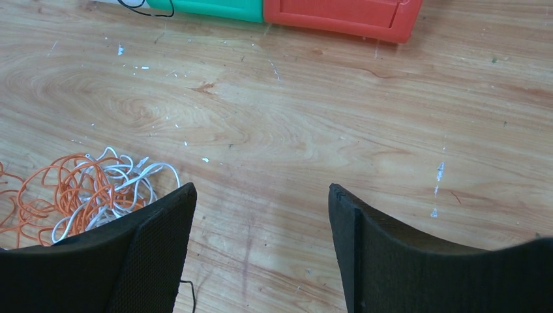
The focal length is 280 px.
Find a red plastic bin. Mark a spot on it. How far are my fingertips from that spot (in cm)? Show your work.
Where the fingertips would meet: at (262, 191), depth ≈ 14.9 cm
Red plastic bin: at (381, 19), depth ≈ 21.2 cm
Forward = object depth - fingertip depth = 21.2 - 14.9 = 6.3 cm
Right of the fingertips ≈ 8.8 cm
Down from the fingertips ≈ -12.2 cm
Total distance = √(forward² + right² + down²) = √(6.3² + 8.8² + (-12.2)²) = 16.3 cm
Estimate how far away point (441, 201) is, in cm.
20.6
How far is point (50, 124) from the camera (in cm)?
29.5
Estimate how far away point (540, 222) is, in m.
0.191
